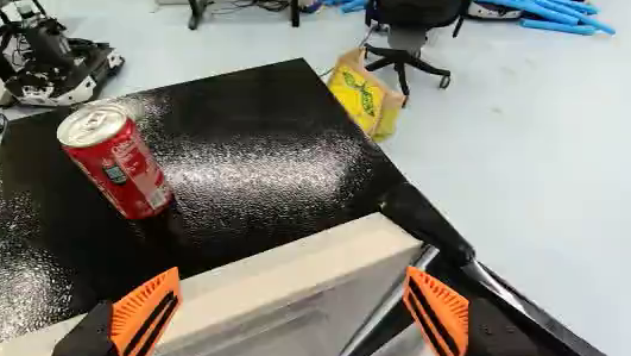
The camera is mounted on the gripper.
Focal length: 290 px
The width of the can is 5.3 centimeters.
Measured from the camera, the can is 24.0 centimeters away.
